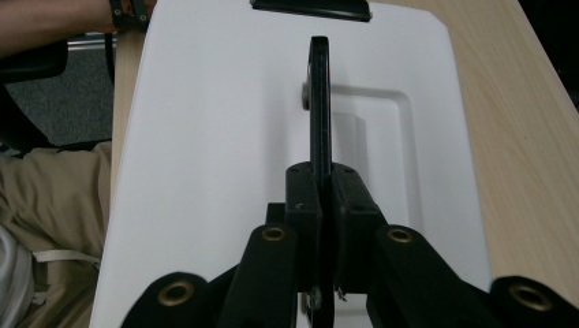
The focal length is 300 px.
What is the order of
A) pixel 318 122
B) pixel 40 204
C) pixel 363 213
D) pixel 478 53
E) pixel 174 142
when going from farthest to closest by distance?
1. pixel 478 53
2. pixel 40 204
3. pixel 174 142
4. pixel 318 122
5. pixel 363 213

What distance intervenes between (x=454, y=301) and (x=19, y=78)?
1.694 ft

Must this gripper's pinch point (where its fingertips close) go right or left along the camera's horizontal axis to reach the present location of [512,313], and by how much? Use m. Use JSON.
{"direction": "right", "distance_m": 0.030}

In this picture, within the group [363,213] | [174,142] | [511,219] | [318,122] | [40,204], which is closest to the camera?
[363,213]

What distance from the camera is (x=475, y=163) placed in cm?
36.3

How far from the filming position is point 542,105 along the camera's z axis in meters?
0.391

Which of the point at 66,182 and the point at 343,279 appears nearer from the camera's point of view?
the point at 343,279

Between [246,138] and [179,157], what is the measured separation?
0.124ft

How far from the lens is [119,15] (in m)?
0.314

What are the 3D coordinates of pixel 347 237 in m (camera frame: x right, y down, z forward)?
(0.015, 0.019, 0.076)

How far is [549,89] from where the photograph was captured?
40.0 centimetres

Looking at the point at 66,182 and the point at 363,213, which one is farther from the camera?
the point at 66,182

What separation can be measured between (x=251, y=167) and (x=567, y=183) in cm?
40.6

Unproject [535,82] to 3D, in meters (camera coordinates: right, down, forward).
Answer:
(0.337, -0.111, 0.402)

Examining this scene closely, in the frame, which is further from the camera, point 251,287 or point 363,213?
point 363,213

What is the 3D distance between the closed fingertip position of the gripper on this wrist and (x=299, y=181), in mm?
20

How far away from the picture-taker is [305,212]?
0.248 ft

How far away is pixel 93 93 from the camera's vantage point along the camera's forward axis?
1.113 metres

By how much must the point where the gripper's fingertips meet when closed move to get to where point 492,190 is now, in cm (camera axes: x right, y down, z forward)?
(23.4, 2.6, 24.0)

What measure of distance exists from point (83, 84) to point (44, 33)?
91.4cm

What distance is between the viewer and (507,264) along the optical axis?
0.326 meters

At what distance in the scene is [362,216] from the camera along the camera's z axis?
2.94 inches

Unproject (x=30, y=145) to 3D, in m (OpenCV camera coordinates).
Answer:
(-0.467, -0.033, 0.532)

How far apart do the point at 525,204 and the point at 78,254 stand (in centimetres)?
57.0

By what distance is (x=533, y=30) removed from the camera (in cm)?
43.2

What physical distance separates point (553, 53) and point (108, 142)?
2.263ft

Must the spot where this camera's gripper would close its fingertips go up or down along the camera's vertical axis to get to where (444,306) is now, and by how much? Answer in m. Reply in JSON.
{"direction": "down", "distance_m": 0.018}
